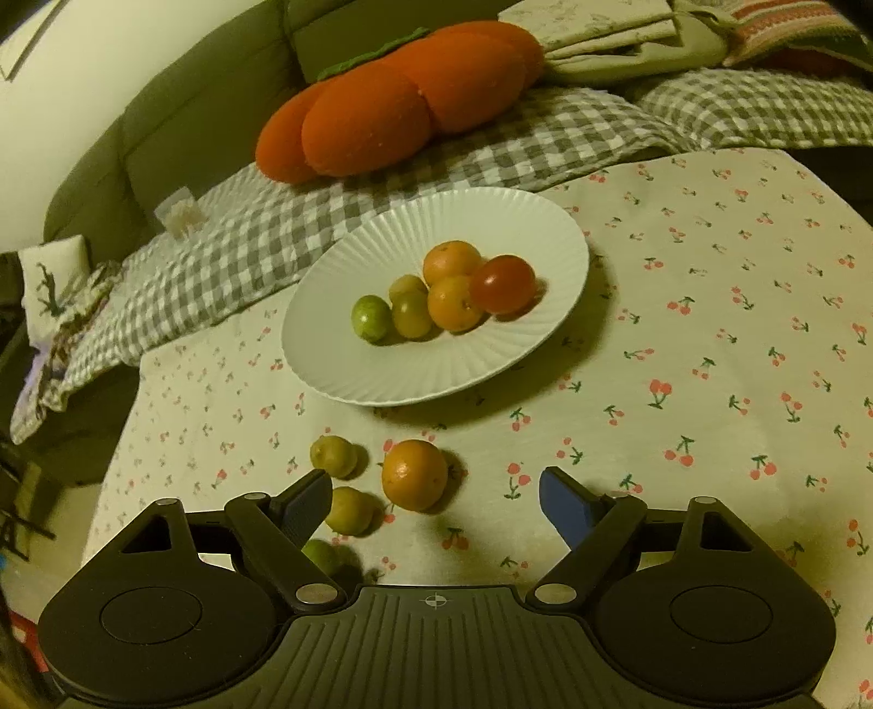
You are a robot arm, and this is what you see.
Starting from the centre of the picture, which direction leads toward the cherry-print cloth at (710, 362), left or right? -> right
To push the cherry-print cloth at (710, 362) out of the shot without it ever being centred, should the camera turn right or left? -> left
